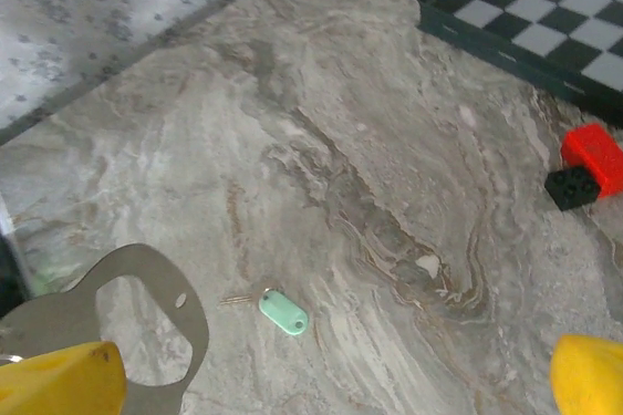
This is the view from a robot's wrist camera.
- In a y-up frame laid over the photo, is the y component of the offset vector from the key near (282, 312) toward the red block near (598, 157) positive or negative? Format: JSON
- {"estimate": "positive"}
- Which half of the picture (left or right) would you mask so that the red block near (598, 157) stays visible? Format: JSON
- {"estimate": "left"}
